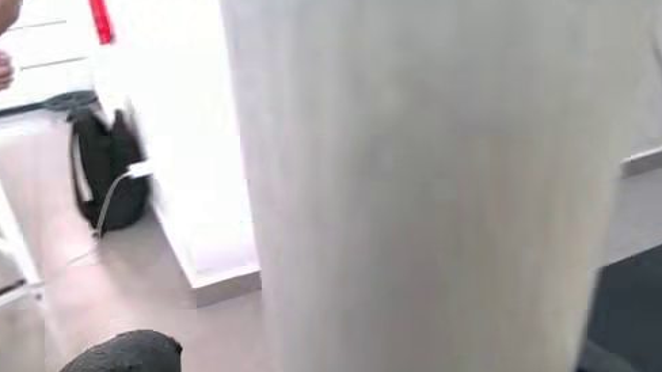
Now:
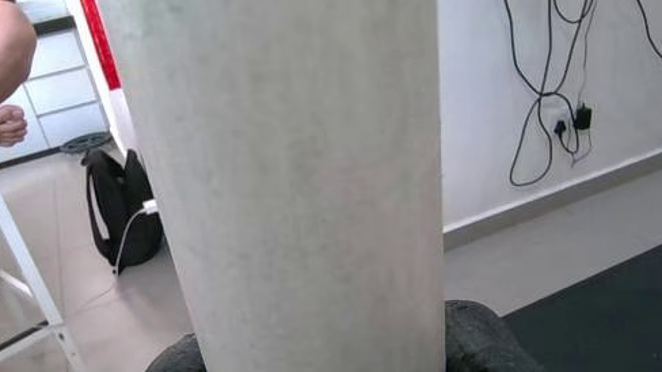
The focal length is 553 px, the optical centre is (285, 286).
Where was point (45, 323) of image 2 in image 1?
[22, 282]
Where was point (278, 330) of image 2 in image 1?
moved
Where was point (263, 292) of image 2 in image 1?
moved
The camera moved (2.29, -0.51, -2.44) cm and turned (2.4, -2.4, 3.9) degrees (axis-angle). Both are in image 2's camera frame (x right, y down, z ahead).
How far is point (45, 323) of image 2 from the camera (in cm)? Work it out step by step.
Same point in image 1: (22, 282)
Lens distortion: small
Corrected for the turn = (22, 282) rotated by (-2.4, 2.4, -3.9) degrees = (51, 322)
Disparity in x = 51 - 45 = 6 px, too small to triangulate
Depth ≈ 126.4 cm
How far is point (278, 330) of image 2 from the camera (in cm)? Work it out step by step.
Same point in image 1: it moved, so can't triangulate
Depth ≈ 6.2 cm
